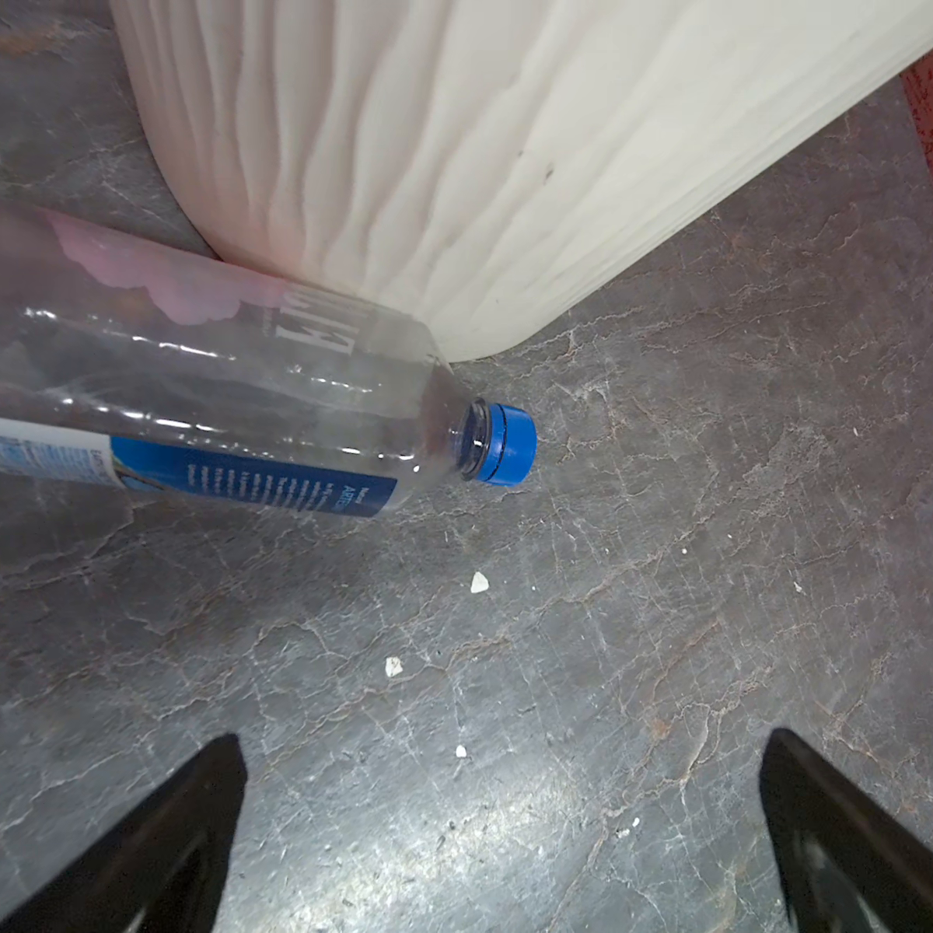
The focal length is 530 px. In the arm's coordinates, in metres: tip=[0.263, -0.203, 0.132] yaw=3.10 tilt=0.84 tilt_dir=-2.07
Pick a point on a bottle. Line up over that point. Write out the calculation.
Bottle: at (75, 351)
Going straight down, the gripper lands at: (352, 690)
Error right in the image: about -0.088 m
Error up in the image: about 0.084 m
Image right, in the arm's axes = (cos(yaw), sin(yaw)) = (cos(3.10), sin(3.10)) = (-0.999, 0.042)
Image up, in the arm's axes = (-sin(yaw), cos(yaw)) = (-0.042, -0.999)
Move = error right * image right + error up * image up = -0.088 * (-0.999, 0.042) + 0.084 * (-0.042, -0.999) = (0.084, -0.088) m
Goal = tip + move = (0.263, -0.203) + (0.084, -0.088) = (0.347, -0.291) m
Length of the move = sqrt(0.084^2 + (-0.088)^2) = 0.122 m
Lined up already (within 0.02 m)? 0.122 >= 0.02, so no
